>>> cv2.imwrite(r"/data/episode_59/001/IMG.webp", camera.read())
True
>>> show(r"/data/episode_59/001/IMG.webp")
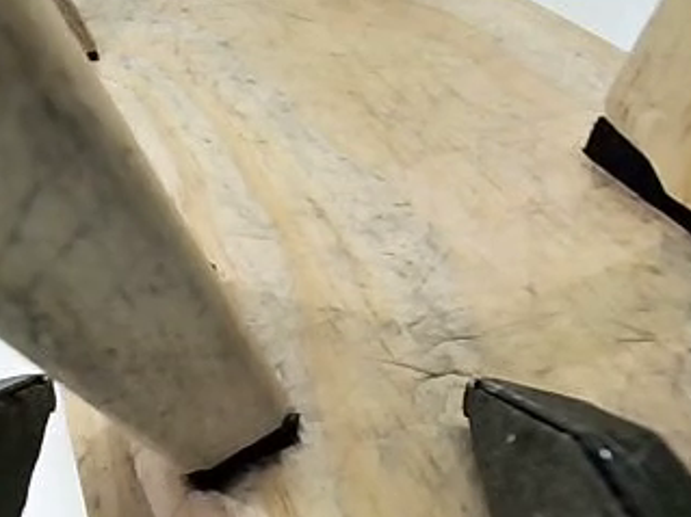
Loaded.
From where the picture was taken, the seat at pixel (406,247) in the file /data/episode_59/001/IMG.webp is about 130mm away.
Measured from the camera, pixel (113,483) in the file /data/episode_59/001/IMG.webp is 94mm away.
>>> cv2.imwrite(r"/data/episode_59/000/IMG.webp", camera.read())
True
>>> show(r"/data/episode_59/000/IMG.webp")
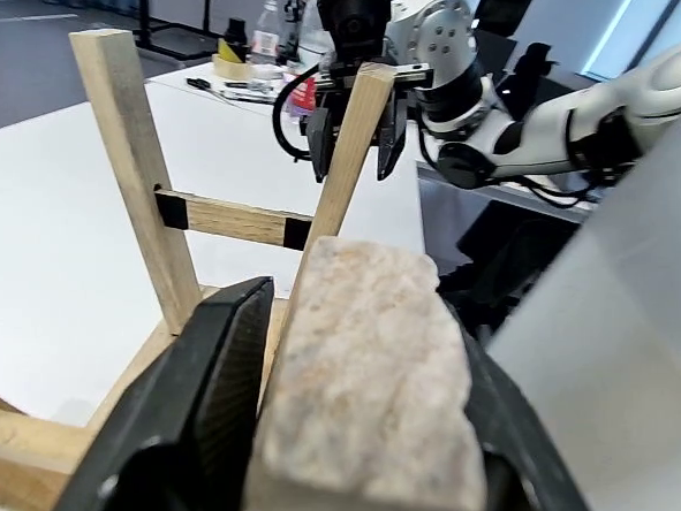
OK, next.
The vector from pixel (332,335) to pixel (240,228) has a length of 156mm.
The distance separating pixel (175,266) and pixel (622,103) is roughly 383mm.
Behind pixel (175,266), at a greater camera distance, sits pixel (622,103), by 67mm.
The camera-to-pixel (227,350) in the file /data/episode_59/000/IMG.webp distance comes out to 63mm.
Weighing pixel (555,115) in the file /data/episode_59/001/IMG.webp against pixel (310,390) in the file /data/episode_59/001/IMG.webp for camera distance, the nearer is pixel (310,390) in the file /data/episode_59/001/IMG.webp.
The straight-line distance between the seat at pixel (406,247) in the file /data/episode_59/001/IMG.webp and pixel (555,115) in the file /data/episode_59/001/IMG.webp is 53mm.
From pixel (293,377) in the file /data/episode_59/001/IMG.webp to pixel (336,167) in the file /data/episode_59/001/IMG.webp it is 58mm.
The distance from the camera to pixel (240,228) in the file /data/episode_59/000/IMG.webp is 205mm.
